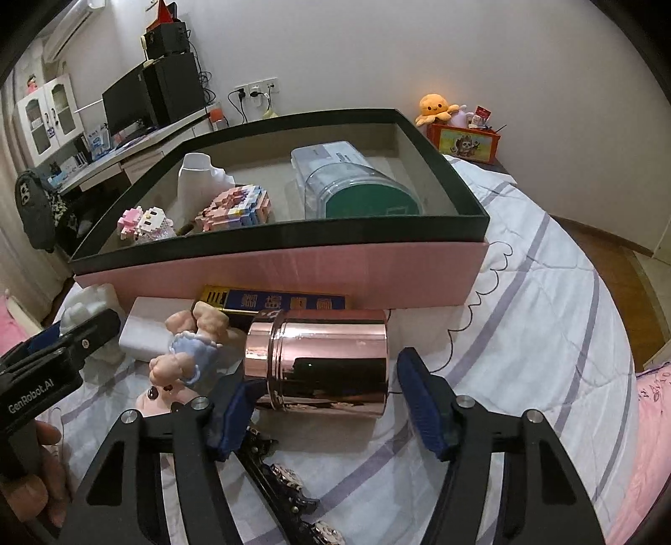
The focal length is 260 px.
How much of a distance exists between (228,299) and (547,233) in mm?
253

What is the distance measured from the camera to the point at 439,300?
132 mm

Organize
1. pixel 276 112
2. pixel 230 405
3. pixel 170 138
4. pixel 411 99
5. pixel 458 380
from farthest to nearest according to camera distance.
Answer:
pixel 276 112, pixel 411 99, pixel 170 138, pixel 458 380, pixel 230 405

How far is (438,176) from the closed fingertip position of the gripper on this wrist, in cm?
13.0

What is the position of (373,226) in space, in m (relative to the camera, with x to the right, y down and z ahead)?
(0.017, -0.025, 0.101)

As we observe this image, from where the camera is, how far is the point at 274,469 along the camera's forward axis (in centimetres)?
8.4

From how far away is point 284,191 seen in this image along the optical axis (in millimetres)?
230

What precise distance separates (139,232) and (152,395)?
6.08 inches

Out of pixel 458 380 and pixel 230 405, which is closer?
pixel 230 405

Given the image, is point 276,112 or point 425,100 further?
point 276,112

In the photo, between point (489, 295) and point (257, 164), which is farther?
point (257, 164)

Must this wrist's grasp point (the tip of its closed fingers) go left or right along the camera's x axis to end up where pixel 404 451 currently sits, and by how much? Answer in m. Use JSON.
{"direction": "right", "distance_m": 0.030}

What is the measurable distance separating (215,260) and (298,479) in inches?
4.15

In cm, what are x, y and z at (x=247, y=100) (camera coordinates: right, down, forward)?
(-44.0, -99.6, 105.7)

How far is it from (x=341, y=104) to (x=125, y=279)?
4.297 feet

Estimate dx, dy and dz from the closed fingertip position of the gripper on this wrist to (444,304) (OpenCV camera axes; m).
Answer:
(0.062, -0.028, 0.005)

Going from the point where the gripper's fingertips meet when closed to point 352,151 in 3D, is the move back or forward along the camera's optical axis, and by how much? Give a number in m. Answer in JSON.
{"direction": "forward", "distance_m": 0.073}

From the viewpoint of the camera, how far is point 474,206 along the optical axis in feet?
0.34

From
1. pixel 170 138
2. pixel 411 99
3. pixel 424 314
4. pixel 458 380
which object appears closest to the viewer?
pixel 458 380

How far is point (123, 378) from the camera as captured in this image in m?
0.12

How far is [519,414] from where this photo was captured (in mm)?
88

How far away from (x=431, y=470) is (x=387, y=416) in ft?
0.11

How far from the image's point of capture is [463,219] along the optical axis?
96 millimetres

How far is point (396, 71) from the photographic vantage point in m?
0.87

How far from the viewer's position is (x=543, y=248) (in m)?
0.15

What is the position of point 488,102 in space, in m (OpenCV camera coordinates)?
(0.791, -0.929, 0.858)
